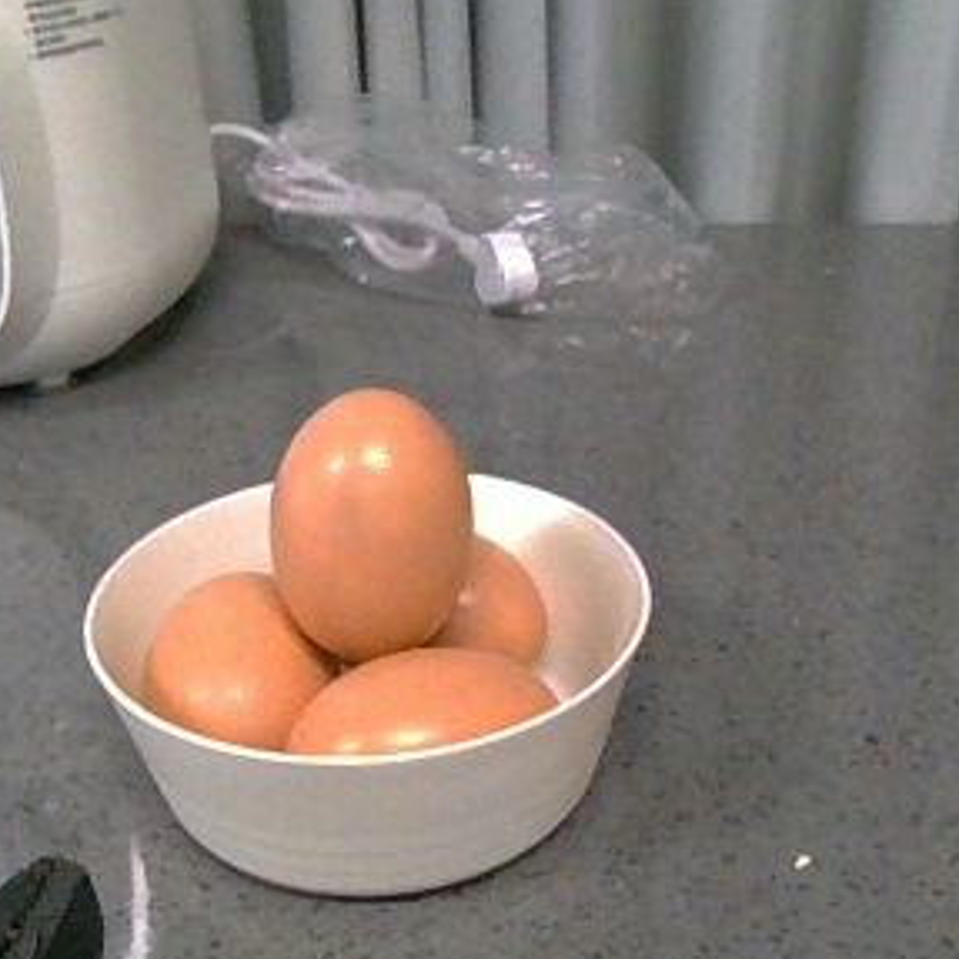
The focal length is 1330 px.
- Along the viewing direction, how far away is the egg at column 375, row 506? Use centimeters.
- Roughly 26.0 cm.
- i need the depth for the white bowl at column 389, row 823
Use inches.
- Roughly 9.7 in.
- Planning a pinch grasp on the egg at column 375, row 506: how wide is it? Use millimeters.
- Roughly 40 mm.
